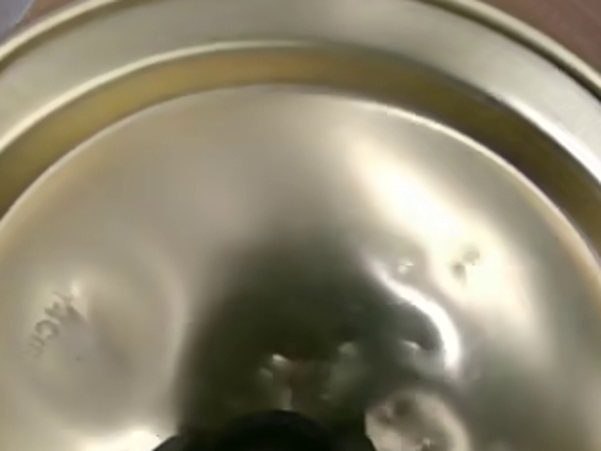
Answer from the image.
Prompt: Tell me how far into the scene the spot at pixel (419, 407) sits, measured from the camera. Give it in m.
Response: 0.124 m

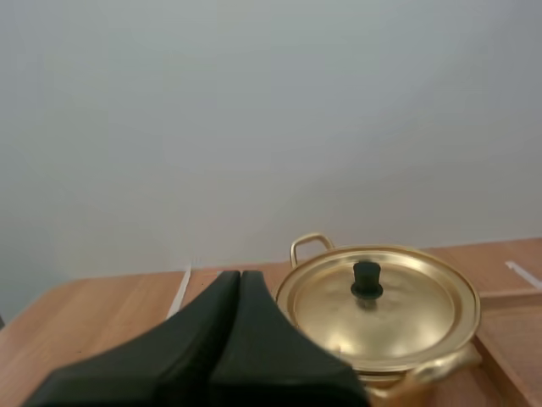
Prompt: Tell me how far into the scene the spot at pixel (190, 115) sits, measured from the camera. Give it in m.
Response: 0.435 m

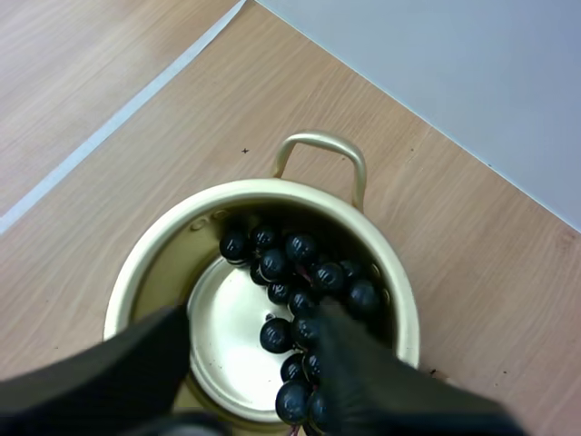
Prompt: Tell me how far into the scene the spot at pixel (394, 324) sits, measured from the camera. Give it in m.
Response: 0.181 m

